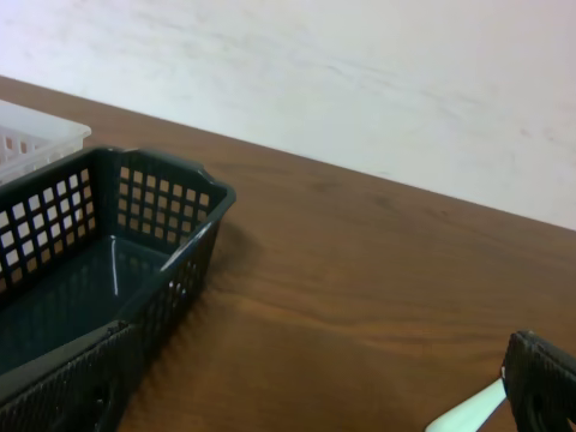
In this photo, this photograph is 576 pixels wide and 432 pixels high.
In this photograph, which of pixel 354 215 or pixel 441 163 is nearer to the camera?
pixel 354 215

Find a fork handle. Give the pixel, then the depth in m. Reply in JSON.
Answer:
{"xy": [467, 413], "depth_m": 0.282}

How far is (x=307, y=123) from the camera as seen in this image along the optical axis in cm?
57.5

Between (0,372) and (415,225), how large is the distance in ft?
1.450

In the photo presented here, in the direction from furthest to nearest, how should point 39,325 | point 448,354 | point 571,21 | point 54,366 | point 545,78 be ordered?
point 545,78 → point 571,21 → point 448,354 → point 39,325 → point 54,366

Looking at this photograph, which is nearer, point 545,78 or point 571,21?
point 571,21

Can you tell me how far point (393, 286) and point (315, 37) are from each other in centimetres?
33.7

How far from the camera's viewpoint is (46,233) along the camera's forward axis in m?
0.300

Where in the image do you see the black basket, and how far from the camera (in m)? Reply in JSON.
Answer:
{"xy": [60, 264], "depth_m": 0.323}

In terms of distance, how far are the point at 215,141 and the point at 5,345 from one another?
393mm

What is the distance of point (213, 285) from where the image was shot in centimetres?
34.7

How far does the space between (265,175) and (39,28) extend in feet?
1.275

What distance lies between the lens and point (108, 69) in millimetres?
586

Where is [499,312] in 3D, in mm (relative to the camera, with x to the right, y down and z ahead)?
(224, 102, 392)

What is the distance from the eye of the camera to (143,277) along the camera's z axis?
33.5 centimetres

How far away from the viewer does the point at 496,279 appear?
0.443 metres

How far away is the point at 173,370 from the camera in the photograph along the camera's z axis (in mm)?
272

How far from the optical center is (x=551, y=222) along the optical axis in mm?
602

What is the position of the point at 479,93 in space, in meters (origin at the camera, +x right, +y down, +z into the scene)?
(0.264, -0.170, 0.514)
